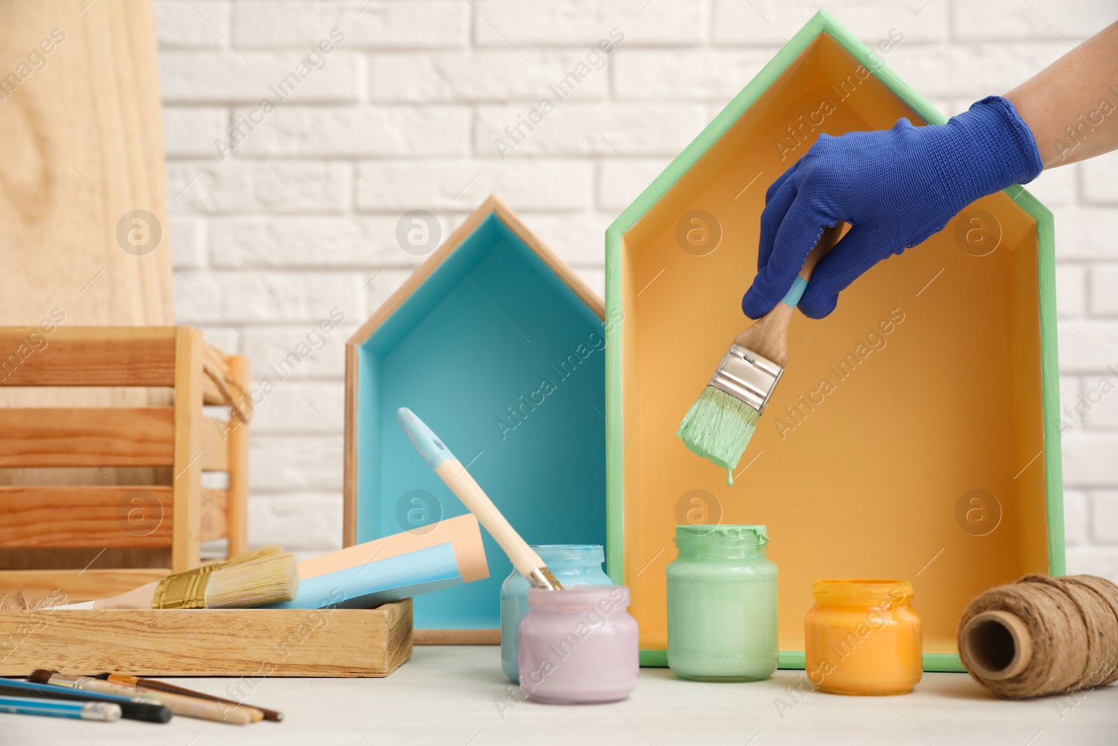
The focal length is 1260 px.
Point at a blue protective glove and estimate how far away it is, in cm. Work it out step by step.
Location: (882, 197)
Opposite edges: (741, 300), (1023, 121)
Apparent size = √((1023 - 741)² + (300 - 121)²) = 334 px
Physical size ≈ 19.0 cm
Distance from the camera = focal length · physical size / apparent size = 1260 · 19.0 / 334 = 71.7 cm
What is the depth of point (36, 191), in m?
0.995
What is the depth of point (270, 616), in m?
0.701
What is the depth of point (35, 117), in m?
1.009
